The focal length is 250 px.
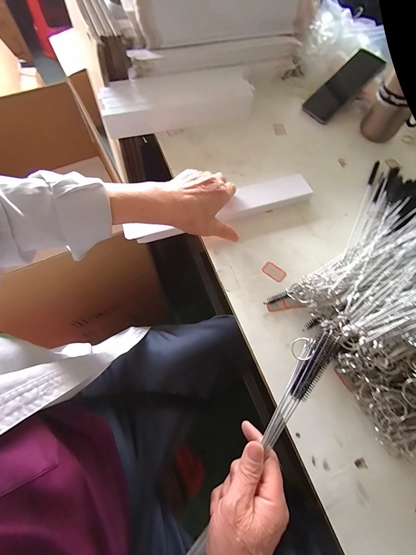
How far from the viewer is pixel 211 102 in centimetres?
52.3

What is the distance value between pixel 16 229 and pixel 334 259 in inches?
16.73

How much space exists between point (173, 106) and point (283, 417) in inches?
22.13

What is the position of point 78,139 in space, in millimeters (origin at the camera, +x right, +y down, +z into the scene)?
(-446, -474, 873)

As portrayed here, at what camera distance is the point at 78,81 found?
4.355 ft

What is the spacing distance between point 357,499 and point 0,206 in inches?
19.76

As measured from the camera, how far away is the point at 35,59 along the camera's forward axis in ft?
5.659

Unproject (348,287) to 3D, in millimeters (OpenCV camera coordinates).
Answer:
(193, 13, 347)

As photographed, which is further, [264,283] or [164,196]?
[264,283]

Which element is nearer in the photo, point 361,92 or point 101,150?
point 361,92

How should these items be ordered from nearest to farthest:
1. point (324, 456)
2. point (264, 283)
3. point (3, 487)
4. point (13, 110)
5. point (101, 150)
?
point (3, 487), point (324, 456), point (264, 283), point (13, 110), point (101, 150)

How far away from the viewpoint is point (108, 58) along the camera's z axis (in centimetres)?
52.4

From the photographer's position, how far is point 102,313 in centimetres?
77.9

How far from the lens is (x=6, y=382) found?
205 mm

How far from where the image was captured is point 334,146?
21.03 inches

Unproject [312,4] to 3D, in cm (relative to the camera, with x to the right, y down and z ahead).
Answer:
(23.9, -62.6, 58.1)

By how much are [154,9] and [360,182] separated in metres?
0.502

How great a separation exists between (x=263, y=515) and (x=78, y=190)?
0.394 meters

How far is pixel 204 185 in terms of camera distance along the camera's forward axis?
35.6cm

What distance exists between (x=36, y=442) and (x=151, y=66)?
652 millimetres

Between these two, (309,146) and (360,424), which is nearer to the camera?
(360,424)

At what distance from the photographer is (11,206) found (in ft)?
0.908

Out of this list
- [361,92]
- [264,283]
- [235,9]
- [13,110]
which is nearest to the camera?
[264,283]
